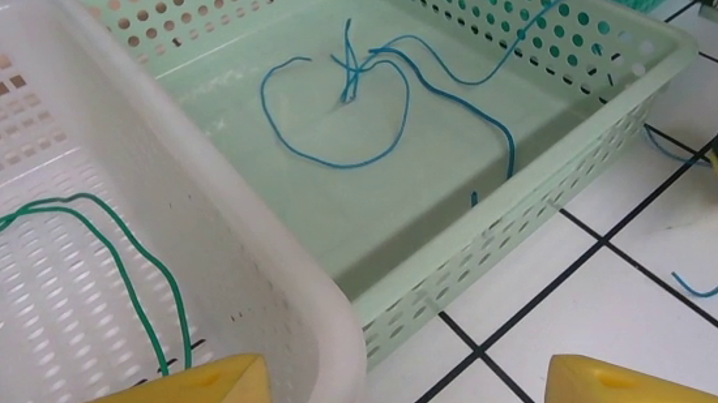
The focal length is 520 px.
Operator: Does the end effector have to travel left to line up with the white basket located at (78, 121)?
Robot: Yes
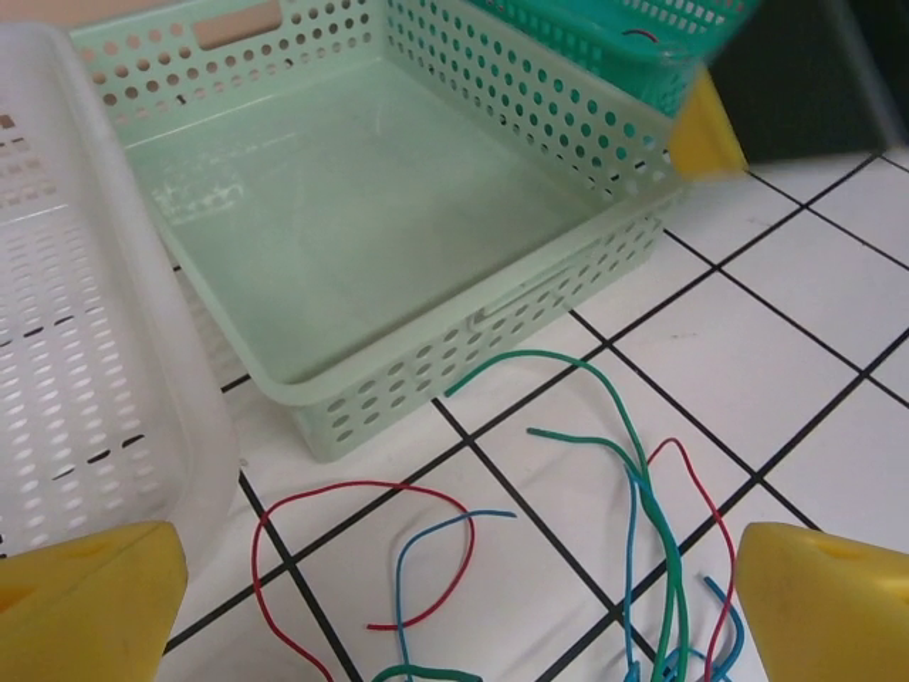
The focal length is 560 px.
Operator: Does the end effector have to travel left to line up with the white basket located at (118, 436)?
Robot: Yes
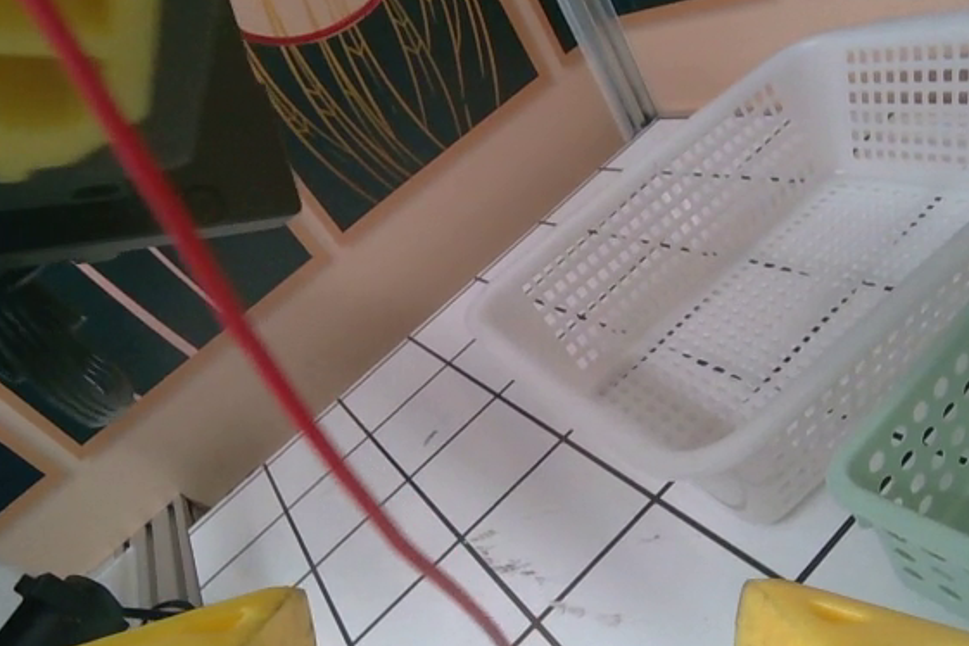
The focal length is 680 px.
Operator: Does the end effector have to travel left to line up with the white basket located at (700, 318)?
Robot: No
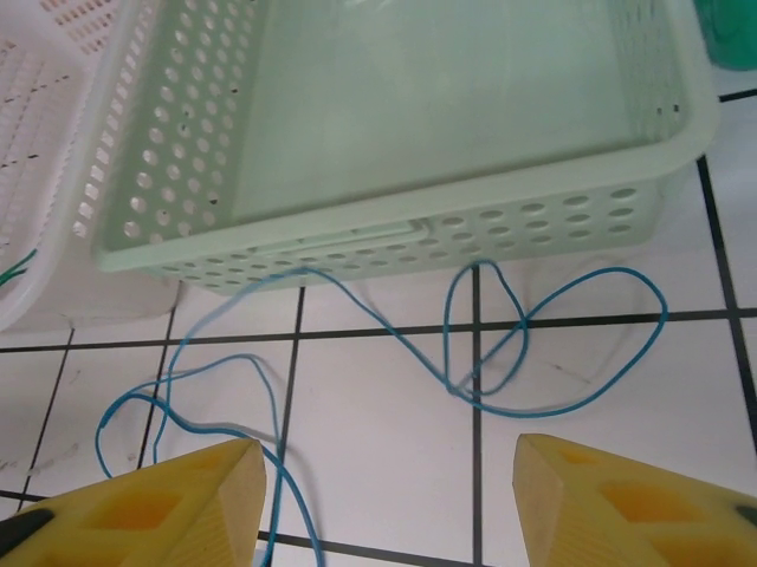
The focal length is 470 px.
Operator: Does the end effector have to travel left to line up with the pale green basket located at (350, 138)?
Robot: Yes
